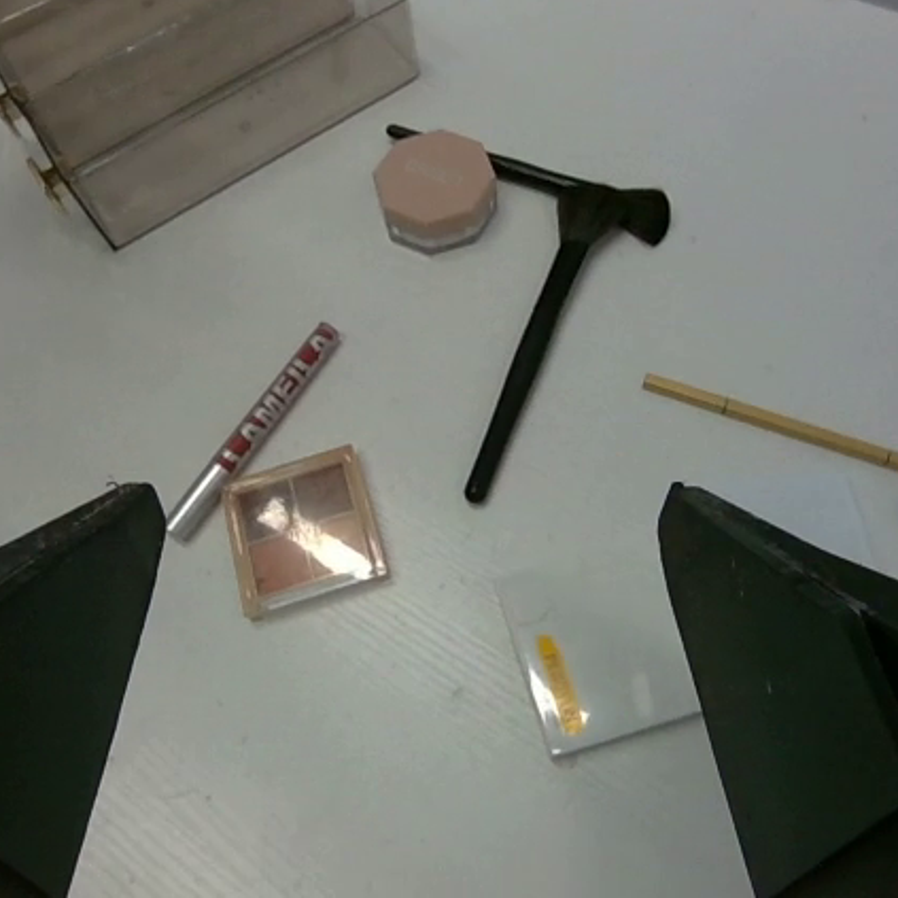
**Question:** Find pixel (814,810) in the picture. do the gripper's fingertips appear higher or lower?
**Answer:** higher

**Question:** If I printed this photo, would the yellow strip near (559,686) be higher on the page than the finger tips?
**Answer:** no

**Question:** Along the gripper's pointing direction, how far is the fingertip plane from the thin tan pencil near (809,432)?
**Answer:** 15.5 cm

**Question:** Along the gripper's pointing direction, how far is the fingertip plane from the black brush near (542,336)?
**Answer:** 21.1 cm

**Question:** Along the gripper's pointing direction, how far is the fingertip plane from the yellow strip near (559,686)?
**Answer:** 4.9 cm

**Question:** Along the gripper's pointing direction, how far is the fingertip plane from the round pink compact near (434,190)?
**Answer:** 29.2 cm

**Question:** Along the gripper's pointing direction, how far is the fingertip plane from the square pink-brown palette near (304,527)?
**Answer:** 12.5 cm

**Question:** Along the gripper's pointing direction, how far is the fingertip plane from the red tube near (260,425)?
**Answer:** 17.6 cm

